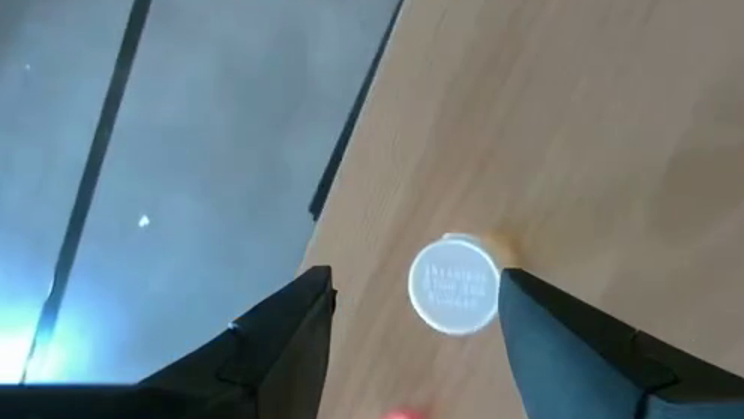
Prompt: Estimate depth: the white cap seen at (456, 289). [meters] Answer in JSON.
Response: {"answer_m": 0.131}

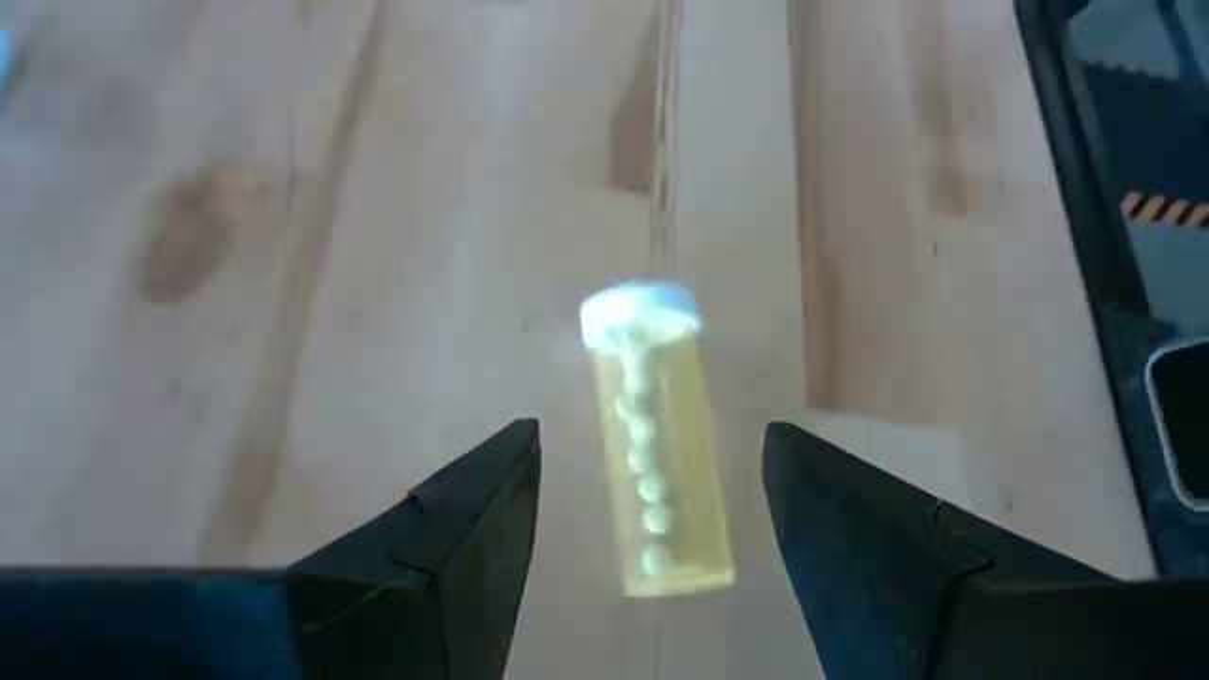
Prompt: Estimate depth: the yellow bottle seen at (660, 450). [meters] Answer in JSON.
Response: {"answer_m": 0.143}

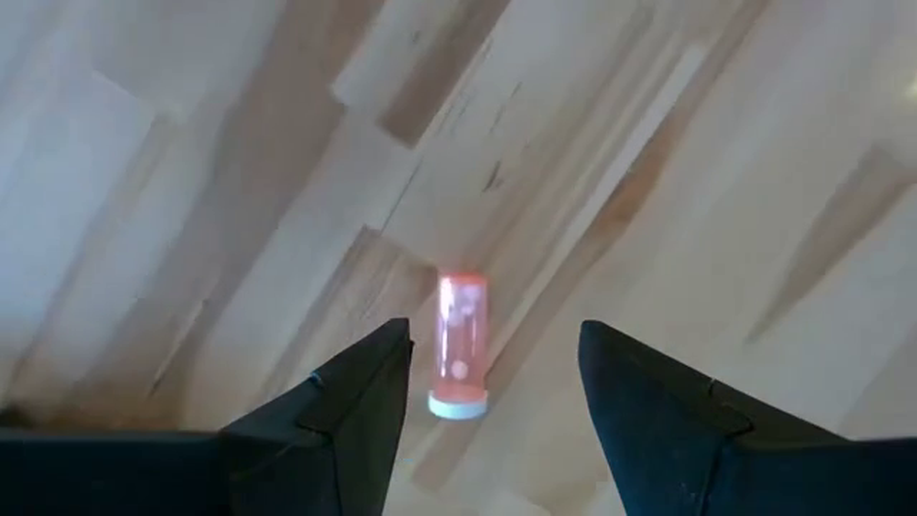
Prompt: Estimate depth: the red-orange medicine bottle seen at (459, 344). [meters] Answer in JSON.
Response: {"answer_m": 0.221}

